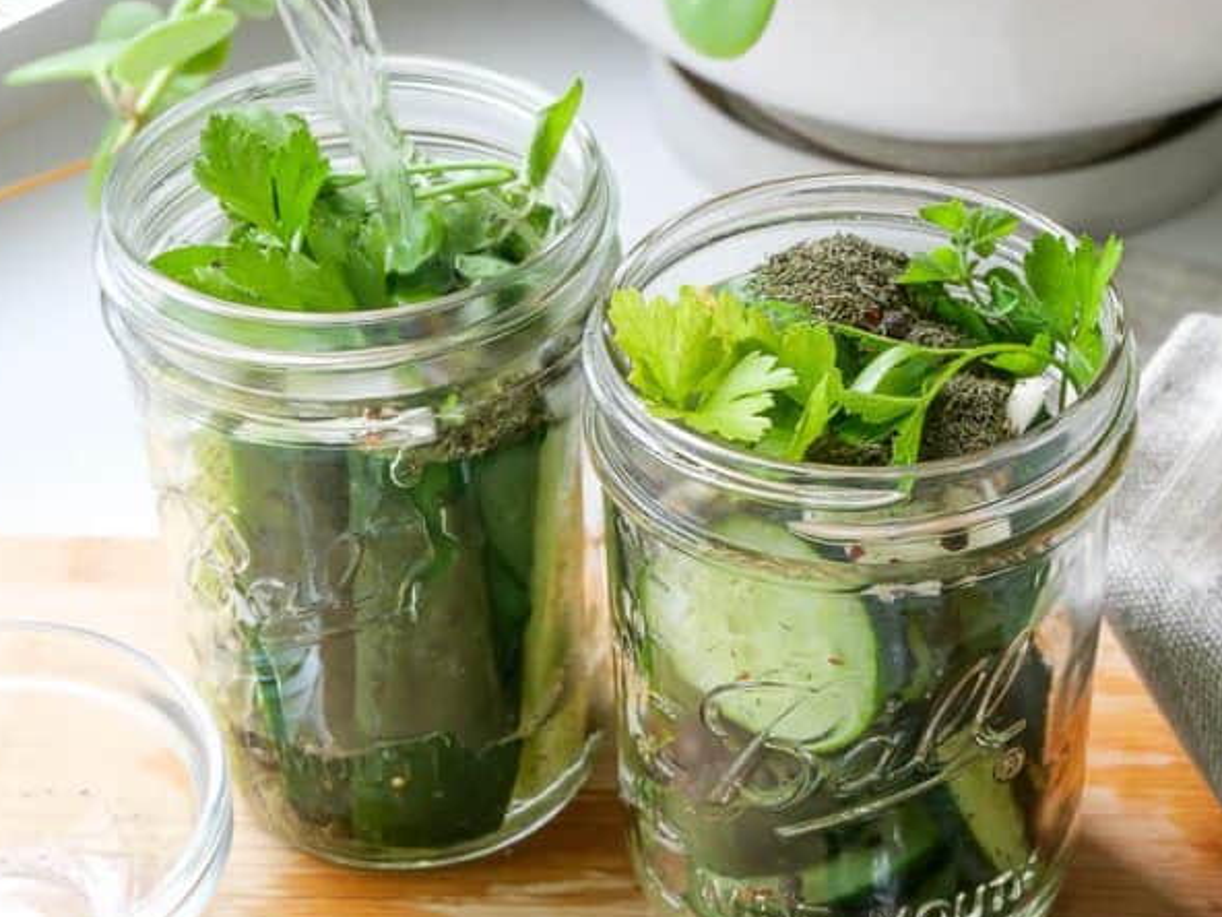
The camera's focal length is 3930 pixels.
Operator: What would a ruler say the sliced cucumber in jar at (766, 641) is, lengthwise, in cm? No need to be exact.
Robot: 4
